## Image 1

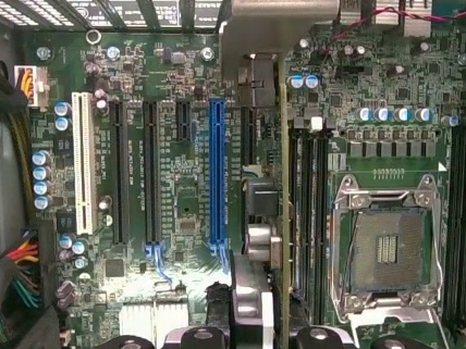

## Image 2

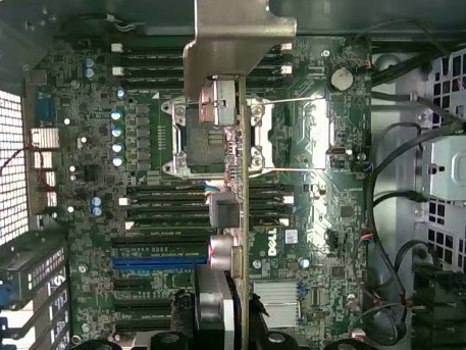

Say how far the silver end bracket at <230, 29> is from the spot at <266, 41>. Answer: 0.4 inches
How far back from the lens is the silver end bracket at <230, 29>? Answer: 4.1 inches
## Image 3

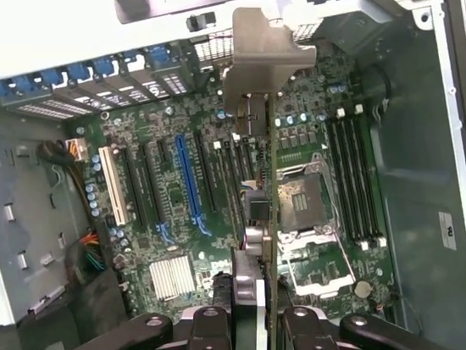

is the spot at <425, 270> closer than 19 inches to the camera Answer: yep
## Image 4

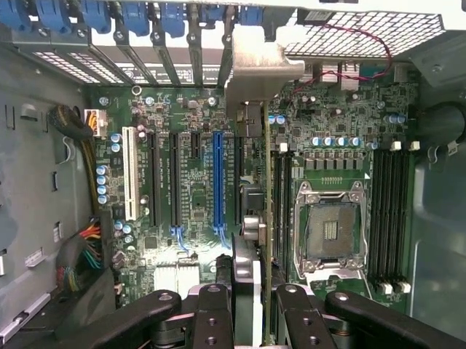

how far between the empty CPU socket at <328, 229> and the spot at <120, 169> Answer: 8.4 inches
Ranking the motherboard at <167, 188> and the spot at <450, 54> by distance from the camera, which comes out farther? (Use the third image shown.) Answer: the motherboard at <167, 188>
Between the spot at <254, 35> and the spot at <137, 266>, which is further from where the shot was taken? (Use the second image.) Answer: the spot at <137, 266>
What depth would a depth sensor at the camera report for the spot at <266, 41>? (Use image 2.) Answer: 4.3 inches
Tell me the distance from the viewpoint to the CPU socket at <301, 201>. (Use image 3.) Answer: 14.6 inches
